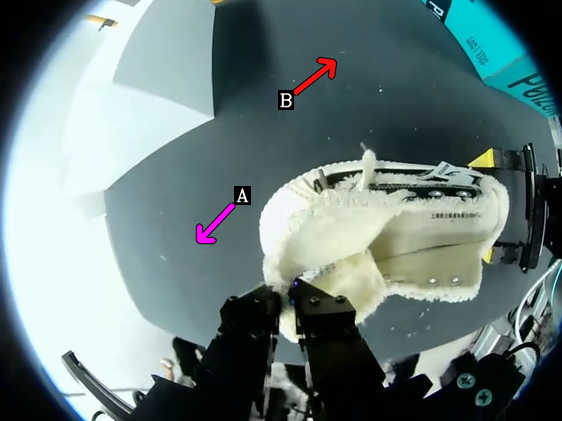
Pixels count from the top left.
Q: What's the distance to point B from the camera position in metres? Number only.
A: 0.146
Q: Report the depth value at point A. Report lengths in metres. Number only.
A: 0.224
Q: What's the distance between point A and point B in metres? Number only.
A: 0.272
